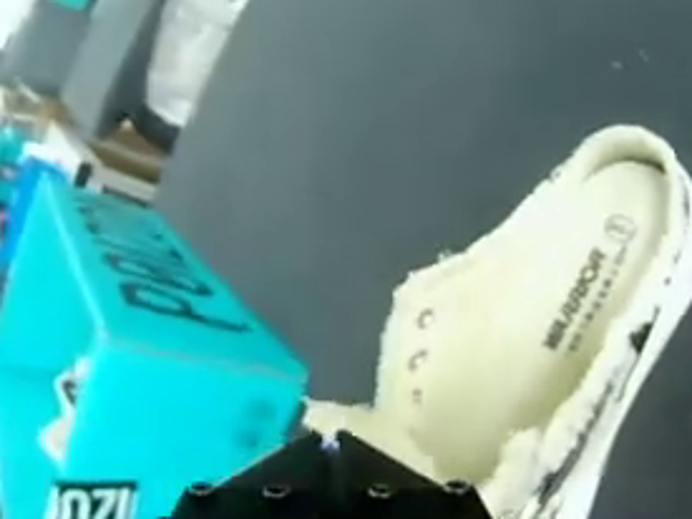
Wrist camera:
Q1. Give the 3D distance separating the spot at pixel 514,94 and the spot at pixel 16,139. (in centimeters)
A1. 188.0

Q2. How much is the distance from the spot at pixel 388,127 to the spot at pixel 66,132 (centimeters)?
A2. 151.6

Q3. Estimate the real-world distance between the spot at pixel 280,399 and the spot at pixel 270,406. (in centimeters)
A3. 0.9

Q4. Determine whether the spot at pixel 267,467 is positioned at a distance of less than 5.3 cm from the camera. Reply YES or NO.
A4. NO

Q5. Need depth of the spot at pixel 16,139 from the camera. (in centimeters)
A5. 162.9

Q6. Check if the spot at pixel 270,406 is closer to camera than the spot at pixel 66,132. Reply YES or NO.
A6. YES

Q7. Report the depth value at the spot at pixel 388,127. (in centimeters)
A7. 38.8

